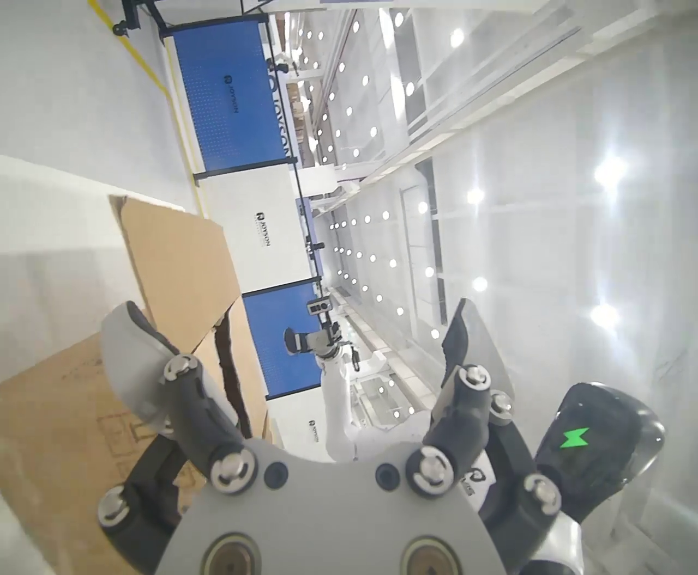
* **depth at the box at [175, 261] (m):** 0.19
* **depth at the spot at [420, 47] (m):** 4.46
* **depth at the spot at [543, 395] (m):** 4.33
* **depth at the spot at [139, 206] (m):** 0.15
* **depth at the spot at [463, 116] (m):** 4.28
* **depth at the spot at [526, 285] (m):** 4.32
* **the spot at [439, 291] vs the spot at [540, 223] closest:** spot at [540, 223]
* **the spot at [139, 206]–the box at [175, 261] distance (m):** 0.05
